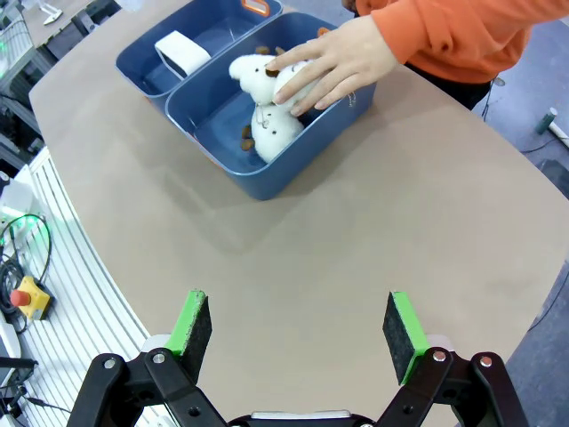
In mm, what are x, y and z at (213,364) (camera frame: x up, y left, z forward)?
(-188, 93, 387)

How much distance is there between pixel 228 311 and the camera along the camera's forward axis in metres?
0.41

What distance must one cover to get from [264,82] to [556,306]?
1.56 meters

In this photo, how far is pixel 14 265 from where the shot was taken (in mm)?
616

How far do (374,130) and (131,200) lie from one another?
15.77 inches

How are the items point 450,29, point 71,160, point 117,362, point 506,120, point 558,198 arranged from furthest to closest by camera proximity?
point 506,120 → point 71,160 → point 558,198 → point 450,29 → point 117,362

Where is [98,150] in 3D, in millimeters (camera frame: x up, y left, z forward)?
(131, 356, 537)

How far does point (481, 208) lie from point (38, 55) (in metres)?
1.98

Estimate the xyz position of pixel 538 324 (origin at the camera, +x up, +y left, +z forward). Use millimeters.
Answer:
(-464, -1123, 1067)

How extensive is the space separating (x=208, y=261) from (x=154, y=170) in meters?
0.19

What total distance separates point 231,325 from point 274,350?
6.4 centimetres

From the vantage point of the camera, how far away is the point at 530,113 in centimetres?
140.3

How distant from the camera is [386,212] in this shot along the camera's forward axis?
0.42 metres

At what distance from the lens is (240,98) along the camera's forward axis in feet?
1.68

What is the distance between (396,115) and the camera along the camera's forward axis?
47.1 centimetres

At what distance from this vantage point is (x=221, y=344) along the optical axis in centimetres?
39.4

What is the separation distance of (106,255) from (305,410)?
37.4cm

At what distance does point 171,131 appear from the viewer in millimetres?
521

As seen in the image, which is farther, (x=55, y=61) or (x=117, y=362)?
(x=55, y=61)

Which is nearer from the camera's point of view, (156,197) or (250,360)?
(250,360)

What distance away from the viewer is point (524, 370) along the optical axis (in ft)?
3.34

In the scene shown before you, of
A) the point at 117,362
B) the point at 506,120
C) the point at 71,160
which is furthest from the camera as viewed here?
the point at 506,120
